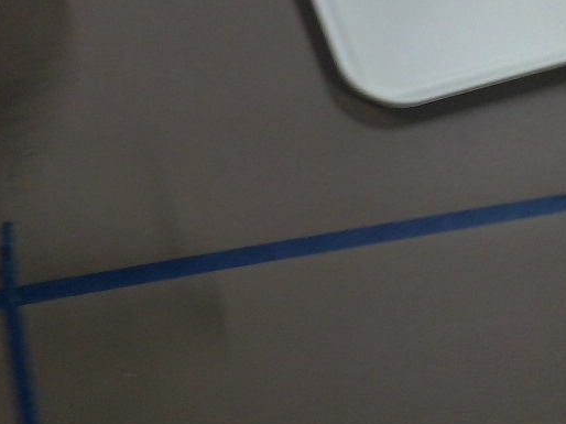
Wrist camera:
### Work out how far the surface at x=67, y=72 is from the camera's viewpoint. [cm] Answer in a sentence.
The camera depth at the surface at x=67, y=72 is 28.1 centimeters.

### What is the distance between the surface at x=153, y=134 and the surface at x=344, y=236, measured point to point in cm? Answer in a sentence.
The straight-line distance between the surface at x=153, y=134 and the surface at x=344, y=236 is 11.7 centimeters.

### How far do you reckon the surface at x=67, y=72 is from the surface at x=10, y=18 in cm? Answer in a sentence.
A string stretched from the surface at x=67, y=72 to the surface at x=10, y=18 would measure 4.9 centimeters.

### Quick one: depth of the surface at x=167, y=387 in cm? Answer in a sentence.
The surface at x=167, y=387 appears at a camera distance of 25.3 centimeters.

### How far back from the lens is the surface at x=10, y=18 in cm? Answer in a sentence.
Looking through the camera, the surface at x=10, y=18 is about 28.4 centimeters away.

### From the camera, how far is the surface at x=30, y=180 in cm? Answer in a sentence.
In camera coordinates, the surface at x=30, y=180 has a depth of 27.0 centimeters.

